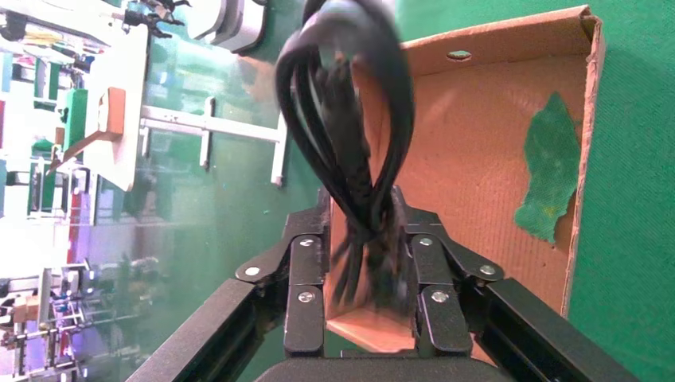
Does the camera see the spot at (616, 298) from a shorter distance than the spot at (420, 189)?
Yes
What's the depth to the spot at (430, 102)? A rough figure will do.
32 centimetres
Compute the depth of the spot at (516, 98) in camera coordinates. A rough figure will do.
27 centimetres
